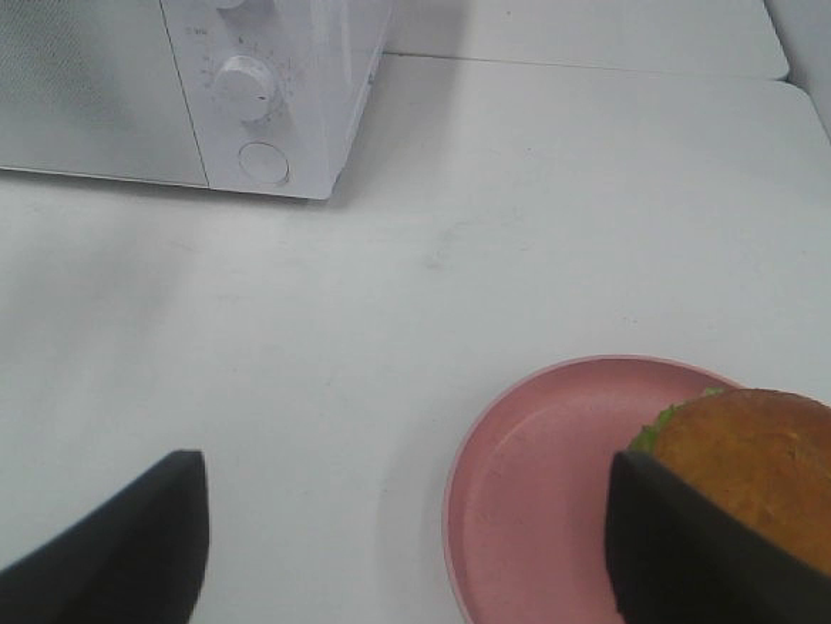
### Question for the scene: gripper goes 8 cm ahead in its facing direction — is the burger at [766, 456] still beyond it? Return a boolean.
true

### remaining gripper advance to the pink plate at [538, 499]?
roughly 20.6 cm

### which direction should the robot hand go, and how much, to face the pink plate at [538, 499] straight on
7.1 cm right; 14.8 cm down

### For the next grasp on the burger at [766, 456], shift left or shift right?
right

